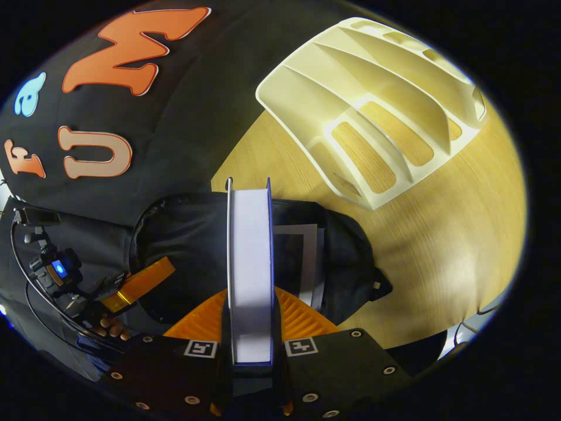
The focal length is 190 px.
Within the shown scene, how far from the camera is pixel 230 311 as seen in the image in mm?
109

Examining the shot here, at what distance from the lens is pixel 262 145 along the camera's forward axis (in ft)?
1.815

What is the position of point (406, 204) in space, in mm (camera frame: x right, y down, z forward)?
(195, -12, 241)

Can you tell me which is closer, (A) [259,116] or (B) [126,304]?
(B) [126,304]

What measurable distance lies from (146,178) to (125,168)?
112mm

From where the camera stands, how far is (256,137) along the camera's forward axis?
585mm

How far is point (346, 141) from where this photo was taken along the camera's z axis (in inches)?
13.14

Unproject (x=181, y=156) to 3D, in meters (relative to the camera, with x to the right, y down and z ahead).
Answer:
(-0.360, -0.233, 0.608)

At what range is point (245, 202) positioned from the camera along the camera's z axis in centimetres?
15.2

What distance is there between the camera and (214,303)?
0.362 feet

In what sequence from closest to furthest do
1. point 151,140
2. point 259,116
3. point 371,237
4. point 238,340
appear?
point 238,340 → point 371,237 → point 151,140 → point 259,116

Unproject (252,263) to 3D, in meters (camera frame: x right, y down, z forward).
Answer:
(-0.020, 0.044, 0.133)

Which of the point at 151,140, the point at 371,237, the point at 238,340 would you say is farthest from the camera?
the point at 151,140

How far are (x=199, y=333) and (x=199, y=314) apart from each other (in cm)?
2.2

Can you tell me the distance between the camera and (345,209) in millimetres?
323

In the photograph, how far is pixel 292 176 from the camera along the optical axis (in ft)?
1.448

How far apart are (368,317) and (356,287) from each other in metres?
0.093

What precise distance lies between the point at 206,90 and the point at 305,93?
0.313 metres

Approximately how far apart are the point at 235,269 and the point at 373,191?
0.260 m

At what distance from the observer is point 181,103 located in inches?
15.94

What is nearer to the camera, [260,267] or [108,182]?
[260,267]

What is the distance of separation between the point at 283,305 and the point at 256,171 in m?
0.496

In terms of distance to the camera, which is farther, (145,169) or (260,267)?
(145,169)
